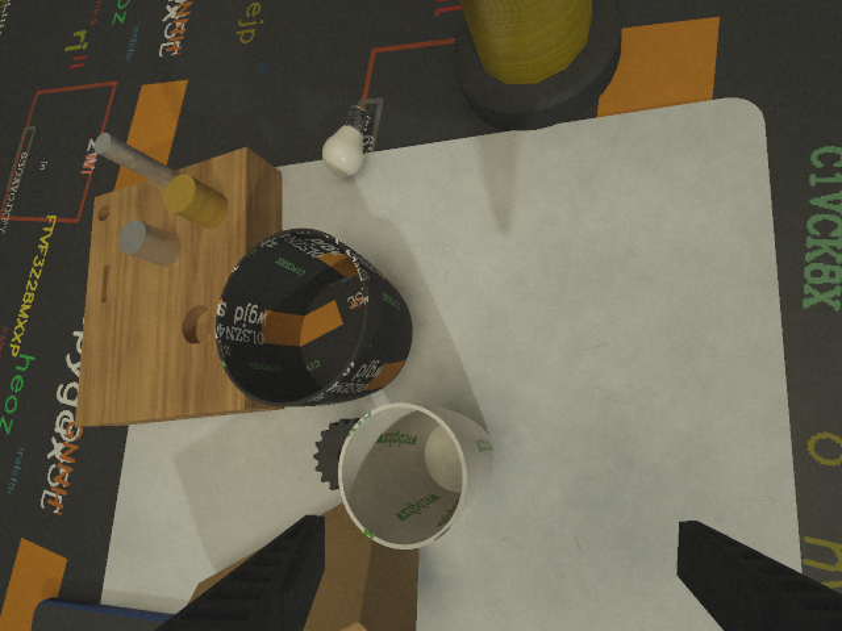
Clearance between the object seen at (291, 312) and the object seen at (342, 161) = 59mm
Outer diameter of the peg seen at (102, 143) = 13mm
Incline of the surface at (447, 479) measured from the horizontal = 0°
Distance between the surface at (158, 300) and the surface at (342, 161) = 144mm
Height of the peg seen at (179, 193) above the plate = 25mm
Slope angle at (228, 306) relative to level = 89°
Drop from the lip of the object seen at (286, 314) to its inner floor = 62mm
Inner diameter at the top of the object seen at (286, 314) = 81mm
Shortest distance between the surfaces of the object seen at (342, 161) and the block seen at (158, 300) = 42mm
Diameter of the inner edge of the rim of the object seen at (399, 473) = 48mm
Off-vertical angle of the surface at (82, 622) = 90°
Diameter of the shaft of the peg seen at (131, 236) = 21mm
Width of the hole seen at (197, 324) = 23mm
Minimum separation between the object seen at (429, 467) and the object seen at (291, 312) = 24mm
